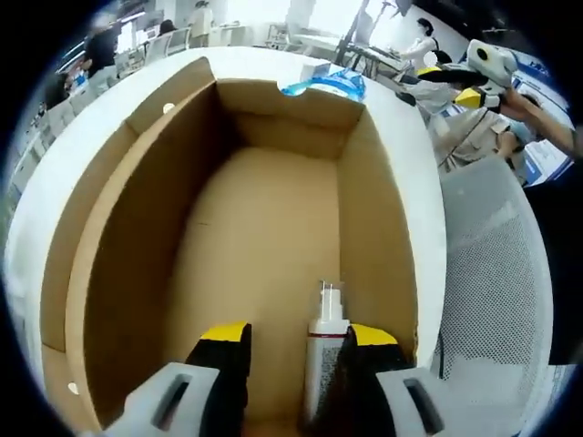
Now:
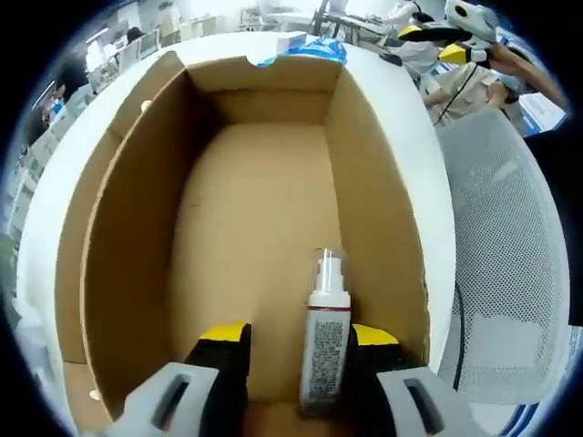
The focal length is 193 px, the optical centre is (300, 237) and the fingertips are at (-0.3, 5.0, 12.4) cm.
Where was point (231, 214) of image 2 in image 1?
[241, 236]
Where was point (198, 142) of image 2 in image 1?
[214, 158]
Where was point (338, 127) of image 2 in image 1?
[352, 168]
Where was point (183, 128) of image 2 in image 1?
[203, 141]
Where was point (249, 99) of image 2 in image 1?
[269, 124]
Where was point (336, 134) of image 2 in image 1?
[349, 173]
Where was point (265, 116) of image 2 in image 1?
[283, 144]
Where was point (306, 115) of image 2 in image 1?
[322, 149]
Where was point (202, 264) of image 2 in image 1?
[207, 278]
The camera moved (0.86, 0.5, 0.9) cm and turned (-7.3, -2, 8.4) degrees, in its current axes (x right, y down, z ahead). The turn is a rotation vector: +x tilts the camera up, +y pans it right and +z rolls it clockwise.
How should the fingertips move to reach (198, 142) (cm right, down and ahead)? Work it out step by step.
In image 1: (214, 158)
Lens distortion: too large to triangulate
Depth ≈ 17.0 cm
Right of the camera ≈ -11.2 cm
Down from the camera ≈ -10.4 cm
Offset = (right, down, depth) - fingertips = (-11.2, -10.4, 17.0) - (-0.3, 5.0, 12.4) = (-10.9, -15.4, 4.6) cm
Between the fingers? no
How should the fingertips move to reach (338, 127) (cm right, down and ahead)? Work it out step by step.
In image 1: (352, 168)
Lens distortion: too large to triangulate
Depth ≈ 15.2 cm
Right of the camera ≈ 3.5 cm
Down from the camera ≈ -9.9 cm
Offset = (right, down, depth) - fingertips = (3.5, -9.9, 15.2) - (-0.3, 5.0, 12.4) = (3.8, -14.9, 2.8) cm
Between the fingers? no
